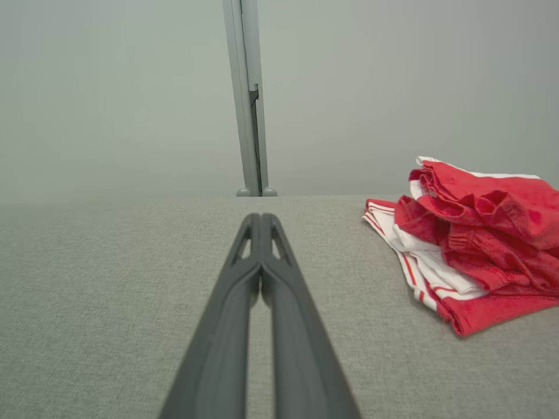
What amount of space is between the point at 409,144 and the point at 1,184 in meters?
1.23

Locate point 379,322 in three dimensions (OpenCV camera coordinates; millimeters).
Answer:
(82, 92, 237)

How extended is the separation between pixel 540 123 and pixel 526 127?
2.9cm

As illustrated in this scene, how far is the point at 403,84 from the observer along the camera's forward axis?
0.62 metres

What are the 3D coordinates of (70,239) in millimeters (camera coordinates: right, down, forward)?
(-279, 40, 361)

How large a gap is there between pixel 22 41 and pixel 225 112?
0.53 m

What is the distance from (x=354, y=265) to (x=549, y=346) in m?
0.16

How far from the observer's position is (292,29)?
0.58 meters

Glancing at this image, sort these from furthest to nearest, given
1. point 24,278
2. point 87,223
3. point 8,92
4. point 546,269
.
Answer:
point 8,92, point 87,223, point 24,278, point 546,269

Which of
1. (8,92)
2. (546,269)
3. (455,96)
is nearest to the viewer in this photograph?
(546,269)

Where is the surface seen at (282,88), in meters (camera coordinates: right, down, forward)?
(0.006, -0.279, 0.645)

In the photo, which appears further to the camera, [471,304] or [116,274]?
[116,274]

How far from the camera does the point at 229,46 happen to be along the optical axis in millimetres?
607

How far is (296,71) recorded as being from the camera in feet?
2.05

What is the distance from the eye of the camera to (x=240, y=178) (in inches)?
30.02

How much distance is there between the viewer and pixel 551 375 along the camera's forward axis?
0.20 m

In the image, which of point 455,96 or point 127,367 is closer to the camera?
point 127,367

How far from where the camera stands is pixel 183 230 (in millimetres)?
368

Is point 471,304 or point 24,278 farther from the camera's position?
point 24,278

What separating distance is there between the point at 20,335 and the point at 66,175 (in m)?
0.74

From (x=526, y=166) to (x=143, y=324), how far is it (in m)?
0.86

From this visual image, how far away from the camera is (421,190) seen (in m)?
0.32

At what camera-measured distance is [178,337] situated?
22.7 cm
